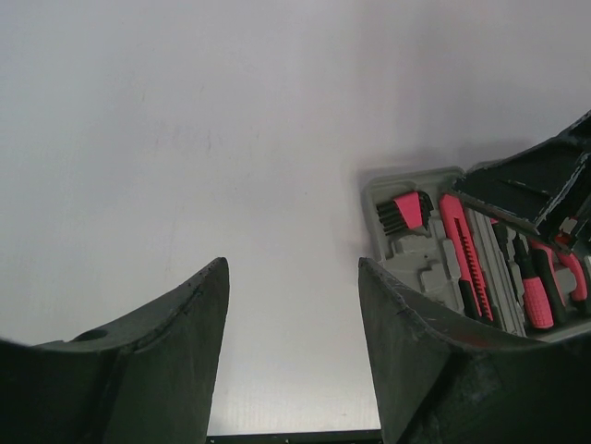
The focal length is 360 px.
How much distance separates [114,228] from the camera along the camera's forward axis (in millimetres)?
319

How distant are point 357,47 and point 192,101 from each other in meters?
0.199

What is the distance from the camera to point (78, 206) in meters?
0.316

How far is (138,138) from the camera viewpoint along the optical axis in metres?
0.338

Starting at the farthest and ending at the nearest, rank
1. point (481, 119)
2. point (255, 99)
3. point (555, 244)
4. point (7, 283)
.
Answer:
1. point (481, 119)
2. point (255, 99)
3. point (7, 283)
4. point (555, 244)

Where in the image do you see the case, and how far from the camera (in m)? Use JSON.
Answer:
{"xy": [416, 264], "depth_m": 0.368}

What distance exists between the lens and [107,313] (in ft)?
1.006

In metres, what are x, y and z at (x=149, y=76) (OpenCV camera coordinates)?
(-0.147, -0.144, 0.351)

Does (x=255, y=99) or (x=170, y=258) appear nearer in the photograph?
(x=170, y=258)

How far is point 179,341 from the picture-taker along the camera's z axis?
8.7cm

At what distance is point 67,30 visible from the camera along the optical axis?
0.341 m

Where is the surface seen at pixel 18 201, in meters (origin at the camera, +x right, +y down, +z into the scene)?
(-0.241, -0.019, 0.306)

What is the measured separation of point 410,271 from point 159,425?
0.323 metres

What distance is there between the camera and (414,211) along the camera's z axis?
377 mm

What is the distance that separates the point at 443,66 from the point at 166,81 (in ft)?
1.058

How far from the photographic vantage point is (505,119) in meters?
0.441

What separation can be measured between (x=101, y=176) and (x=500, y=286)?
0.410 meters

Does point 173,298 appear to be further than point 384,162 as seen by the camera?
No
